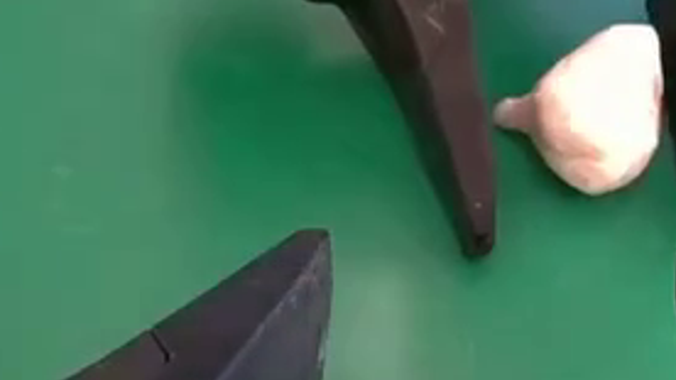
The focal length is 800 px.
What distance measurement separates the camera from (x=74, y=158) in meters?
0.18

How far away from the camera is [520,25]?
0.21 meters

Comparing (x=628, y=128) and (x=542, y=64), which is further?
(x=542, y=64)

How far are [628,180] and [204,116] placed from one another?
9.5cm

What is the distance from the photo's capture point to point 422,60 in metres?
0.15

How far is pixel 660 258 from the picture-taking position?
0.16 meters

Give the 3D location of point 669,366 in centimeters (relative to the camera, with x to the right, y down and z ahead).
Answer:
(6.2, 3.3, 14.4)

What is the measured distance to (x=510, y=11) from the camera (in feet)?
0.70

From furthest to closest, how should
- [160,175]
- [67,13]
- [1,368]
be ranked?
1. [67,13]
2. [160,175]
3. [1,368]

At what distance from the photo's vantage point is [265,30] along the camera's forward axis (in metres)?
0.20

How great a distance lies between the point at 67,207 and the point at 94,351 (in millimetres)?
34

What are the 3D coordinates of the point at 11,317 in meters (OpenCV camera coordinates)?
(-0.057, 0.022, 0.152)

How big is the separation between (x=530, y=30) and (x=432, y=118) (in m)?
0.07

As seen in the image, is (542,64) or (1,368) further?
(542,64)

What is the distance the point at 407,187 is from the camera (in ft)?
0.56

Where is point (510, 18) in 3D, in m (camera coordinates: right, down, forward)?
(0.048, -0.047, 0.212)

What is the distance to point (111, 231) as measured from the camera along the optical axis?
0.538 feet

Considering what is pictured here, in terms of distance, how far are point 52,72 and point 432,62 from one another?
9.6 centimetres

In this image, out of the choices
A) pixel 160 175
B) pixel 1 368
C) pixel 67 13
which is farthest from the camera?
pixel 67 13

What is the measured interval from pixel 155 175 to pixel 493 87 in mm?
82

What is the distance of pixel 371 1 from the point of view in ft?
0.50

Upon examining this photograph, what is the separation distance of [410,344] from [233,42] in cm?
9.3
